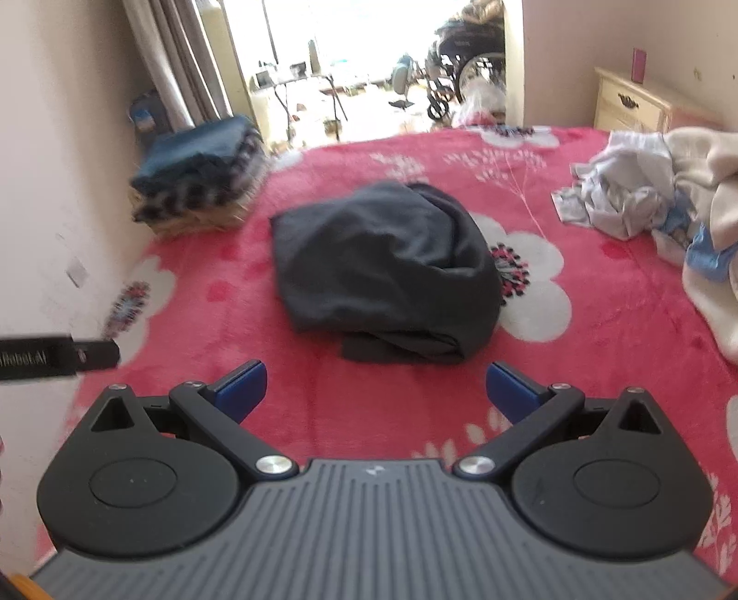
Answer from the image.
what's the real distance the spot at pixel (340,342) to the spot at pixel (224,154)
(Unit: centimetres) ~43.3 cm.
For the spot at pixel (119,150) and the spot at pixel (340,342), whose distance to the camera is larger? The spot at pixel (119,150).
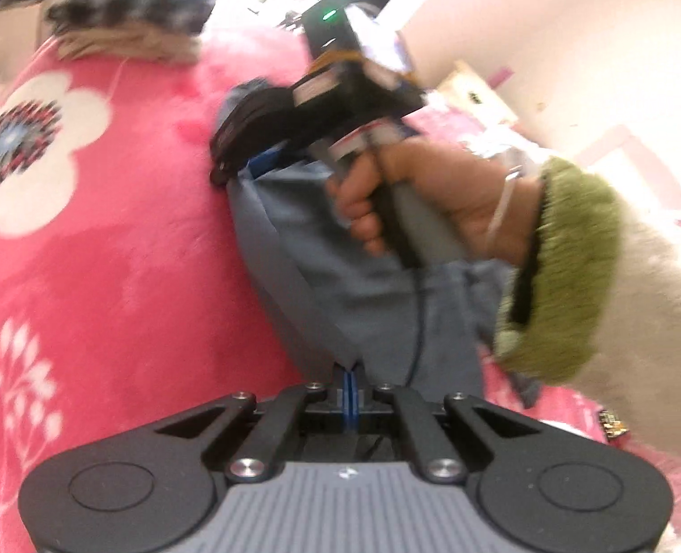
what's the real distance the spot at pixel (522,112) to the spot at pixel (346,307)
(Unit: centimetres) ~202.4 cm.
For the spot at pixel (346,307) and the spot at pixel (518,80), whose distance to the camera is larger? The spot at pixel (518,80).
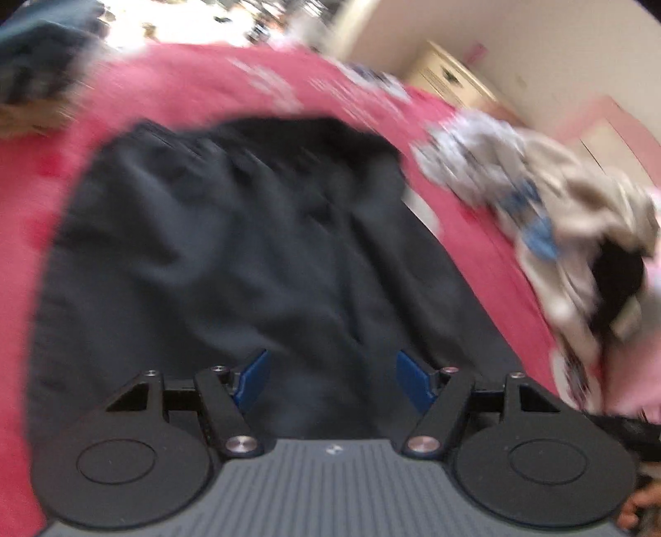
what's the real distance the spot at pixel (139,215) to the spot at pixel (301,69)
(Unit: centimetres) ~52.8 cm.
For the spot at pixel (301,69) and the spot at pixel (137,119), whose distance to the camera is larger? The spot at pixel (301,69).
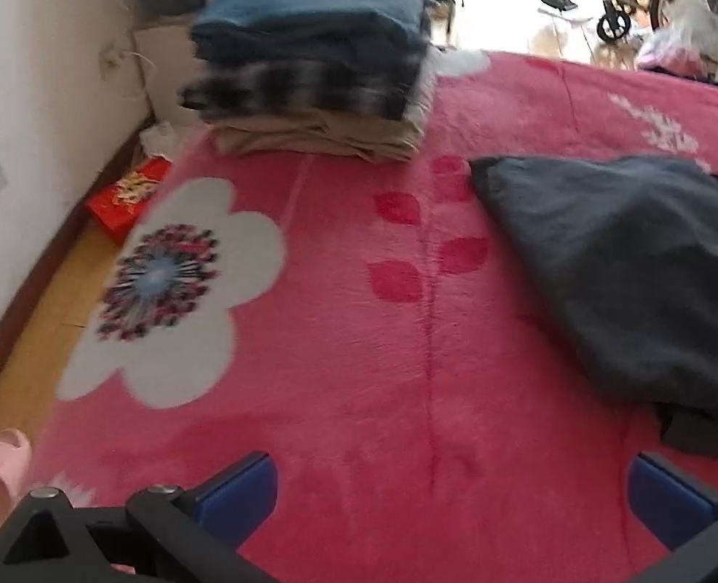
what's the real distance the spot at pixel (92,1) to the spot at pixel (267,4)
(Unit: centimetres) ~99.5 cm.
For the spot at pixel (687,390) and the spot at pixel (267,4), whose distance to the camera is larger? The spot at pixel (267,4).
